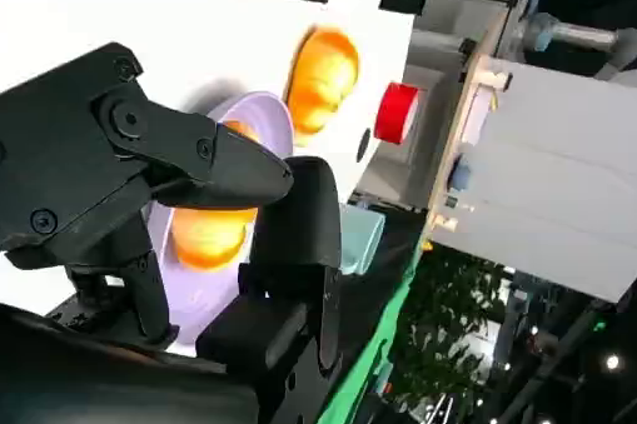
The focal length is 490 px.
Q1. With the gripper camera view in mind, would the loose bread be wider than 3.2 cm?
A1. yep

Q2. Considering the location of the plate @ column 255, row 113, what displacement along the camera's left/right, up/down and forward/back would the loose bread @ column 319, row 69 need to reach it? I need it in centimetres. Round it.
A2. left 5 cm; down 6 cm; back 6 cm

